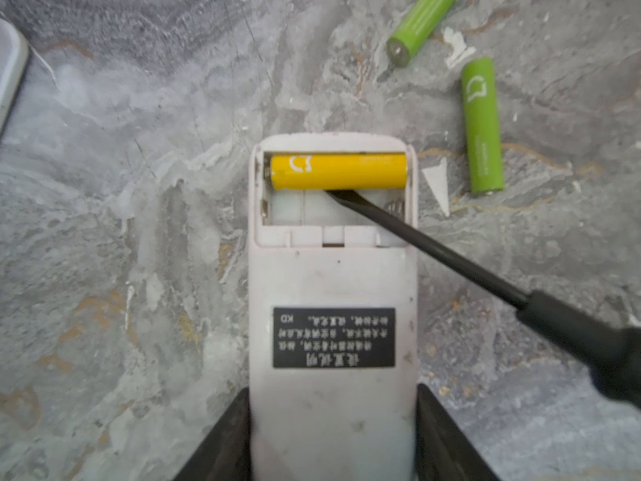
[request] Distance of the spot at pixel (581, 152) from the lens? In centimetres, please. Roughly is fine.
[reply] Approximately 10 cm.
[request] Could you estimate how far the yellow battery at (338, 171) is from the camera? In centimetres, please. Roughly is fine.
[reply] The depth is 8 cm.
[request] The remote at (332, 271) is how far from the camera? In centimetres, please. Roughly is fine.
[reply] Close to 8 cm.
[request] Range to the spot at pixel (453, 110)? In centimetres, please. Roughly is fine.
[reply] It's roughly 10 cm from the lens.
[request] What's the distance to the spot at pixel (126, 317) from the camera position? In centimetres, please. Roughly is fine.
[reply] 10 cm or so.
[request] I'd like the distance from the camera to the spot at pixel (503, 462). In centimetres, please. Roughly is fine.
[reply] That's 10 cm.
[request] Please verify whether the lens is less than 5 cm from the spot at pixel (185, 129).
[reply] no
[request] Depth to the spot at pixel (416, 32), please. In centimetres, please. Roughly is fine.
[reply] Close to 9 cm.
